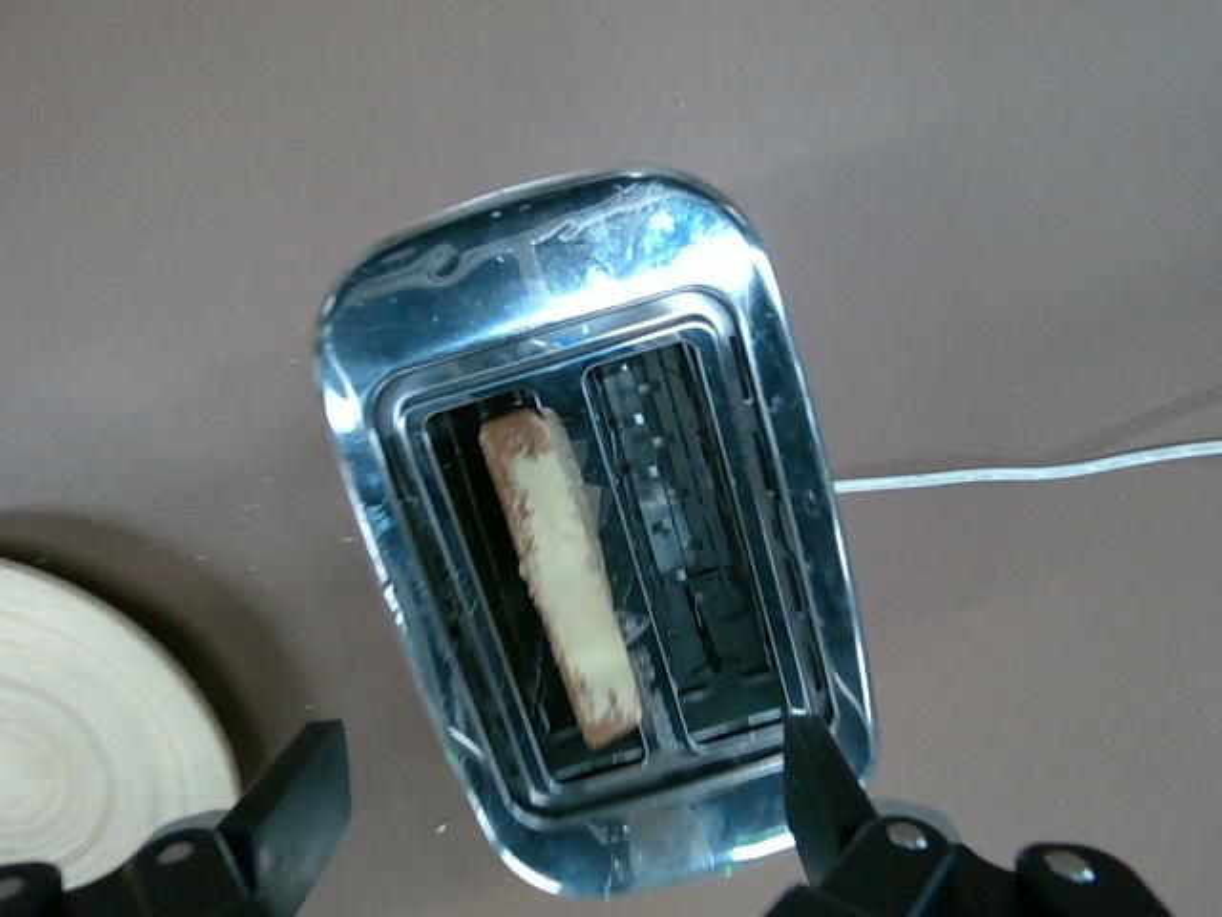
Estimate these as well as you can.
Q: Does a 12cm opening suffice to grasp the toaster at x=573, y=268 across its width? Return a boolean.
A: False
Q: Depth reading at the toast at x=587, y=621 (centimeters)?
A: 21.8
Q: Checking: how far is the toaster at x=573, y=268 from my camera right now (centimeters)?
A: 22.6
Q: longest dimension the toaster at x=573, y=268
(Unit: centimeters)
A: 24.5
